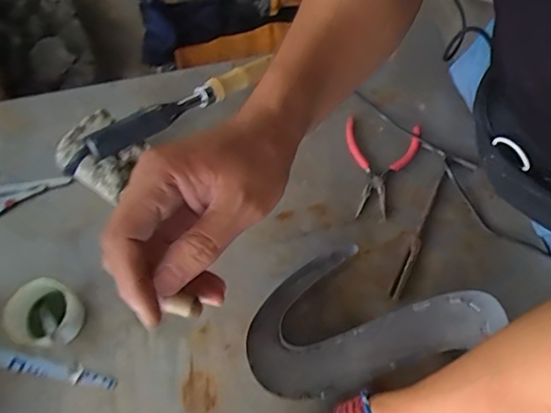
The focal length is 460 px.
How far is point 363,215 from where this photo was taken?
59.8 centimetres

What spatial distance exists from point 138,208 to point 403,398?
28.6 cm

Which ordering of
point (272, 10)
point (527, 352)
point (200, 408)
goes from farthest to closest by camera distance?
point (272, 10) → point (200, 408) → point (527, 352)

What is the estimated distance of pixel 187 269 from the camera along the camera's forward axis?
0.812 ft

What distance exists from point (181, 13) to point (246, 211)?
0.814 m

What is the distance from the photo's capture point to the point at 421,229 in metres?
0.580

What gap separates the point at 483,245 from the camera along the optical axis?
1.932 feet

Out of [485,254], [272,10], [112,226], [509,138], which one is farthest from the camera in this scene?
[272,10]

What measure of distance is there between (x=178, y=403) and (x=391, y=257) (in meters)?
0.300

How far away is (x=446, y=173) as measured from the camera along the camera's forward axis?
0.619 metres

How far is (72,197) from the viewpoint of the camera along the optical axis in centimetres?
60.0

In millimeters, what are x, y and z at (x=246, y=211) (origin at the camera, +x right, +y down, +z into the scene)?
(-16, 3, 257)

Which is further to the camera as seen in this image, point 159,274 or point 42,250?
point 42,250

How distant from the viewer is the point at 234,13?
971 millimetres

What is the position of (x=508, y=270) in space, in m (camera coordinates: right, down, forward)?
(0.294, 0.081, 0.574)

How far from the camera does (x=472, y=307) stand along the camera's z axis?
0.549 m

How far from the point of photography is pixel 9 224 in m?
0.590

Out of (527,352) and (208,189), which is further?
(527,352)

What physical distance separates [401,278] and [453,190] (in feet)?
0.489

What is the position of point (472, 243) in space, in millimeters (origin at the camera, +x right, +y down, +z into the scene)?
(256, 48, 593)

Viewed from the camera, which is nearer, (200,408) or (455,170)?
(200,408)

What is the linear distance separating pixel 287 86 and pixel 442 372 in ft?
0.879

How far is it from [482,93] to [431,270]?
0.220 m
